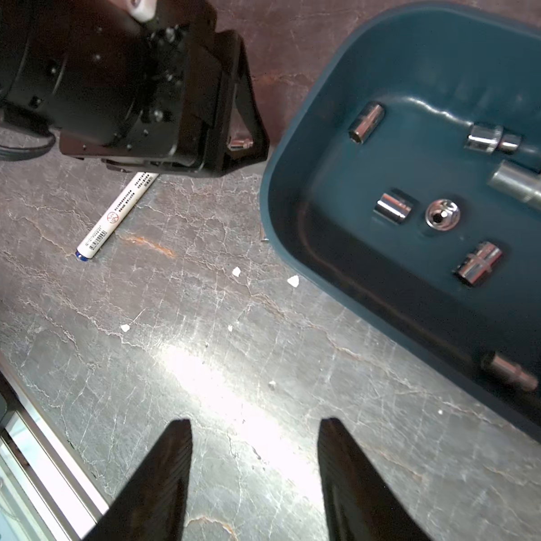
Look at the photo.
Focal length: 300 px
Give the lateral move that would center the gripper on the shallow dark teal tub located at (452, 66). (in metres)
For the shallow dark teal tub located at (452, 66): 0.128 m right.
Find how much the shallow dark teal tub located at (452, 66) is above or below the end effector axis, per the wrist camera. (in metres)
The shallow dark teal tub located at (452, 66) is 0.108 m up.
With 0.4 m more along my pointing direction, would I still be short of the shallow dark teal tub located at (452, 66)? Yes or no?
no
